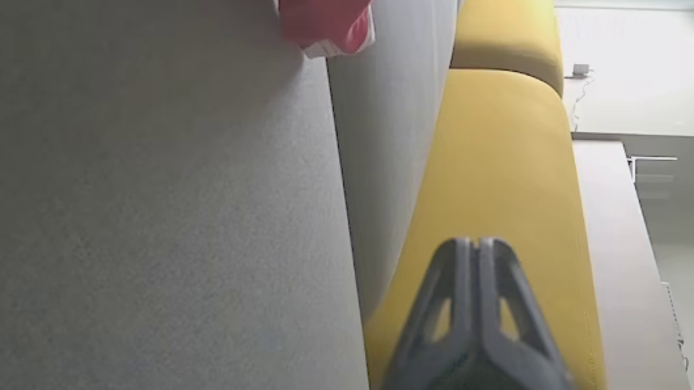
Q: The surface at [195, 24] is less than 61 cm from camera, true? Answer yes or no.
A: yes
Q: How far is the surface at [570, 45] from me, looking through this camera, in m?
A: 2.395 m
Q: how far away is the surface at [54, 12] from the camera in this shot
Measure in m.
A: 0.197 m
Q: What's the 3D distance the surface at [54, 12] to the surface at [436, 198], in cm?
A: 94.7 cm
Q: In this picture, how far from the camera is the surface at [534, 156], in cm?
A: 123.2 cm
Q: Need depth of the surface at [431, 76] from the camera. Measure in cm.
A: 107.6 cm
